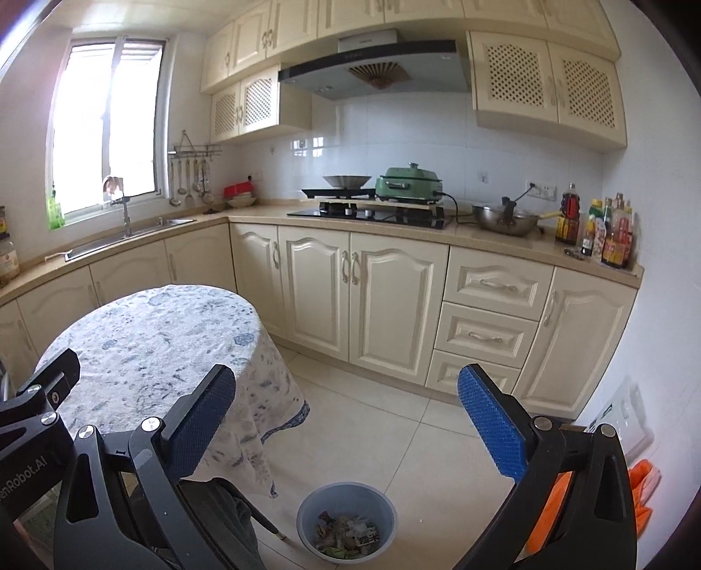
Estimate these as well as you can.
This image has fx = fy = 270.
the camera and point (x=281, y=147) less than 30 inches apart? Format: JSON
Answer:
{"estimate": false}
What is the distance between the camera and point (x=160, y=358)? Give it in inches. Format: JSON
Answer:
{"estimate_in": 15}
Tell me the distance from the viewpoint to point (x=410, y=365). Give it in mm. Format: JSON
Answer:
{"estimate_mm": 1181}
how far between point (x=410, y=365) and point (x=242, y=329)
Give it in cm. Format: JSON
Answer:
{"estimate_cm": 90}
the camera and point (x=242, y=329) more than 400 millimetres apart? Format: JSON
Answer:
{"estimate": true}
